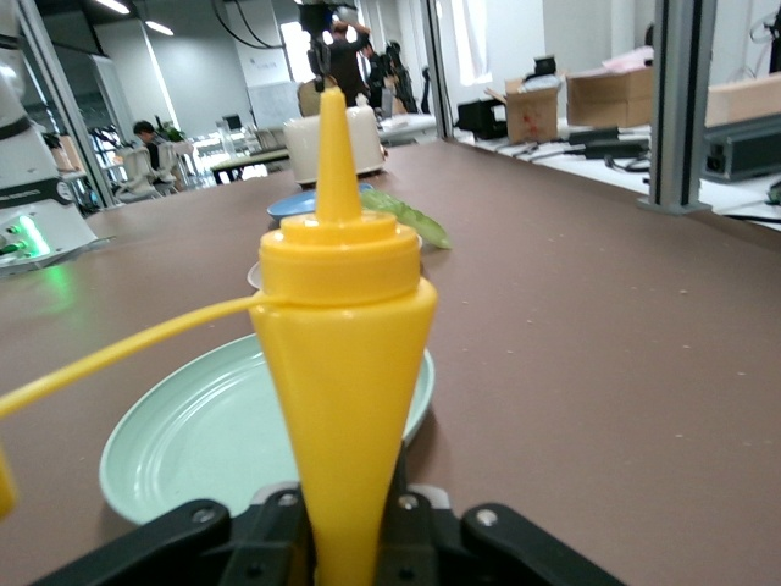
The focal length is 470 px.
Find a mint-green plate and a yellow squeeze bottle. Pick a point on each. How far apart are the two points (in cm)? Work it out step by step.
Mint-green plate: at (204, 436), depth ≈ 29.5 cm
Yellow squeeze bottle: at (343, 342), depth ≈ 9.7 cm
Difference in the image plane ≈ 13.4 cm
Depth difference = 29.5 − 9.7 = 19.8 cm
Straight-line distance = √(difference in the image plane² + depth difference²) = √(13.4² + 19.8²) = 23.9 cm
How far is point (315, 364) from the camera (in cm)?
9.9
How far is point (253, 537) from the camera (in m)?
0.103
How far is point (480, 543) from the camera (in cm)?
10.3
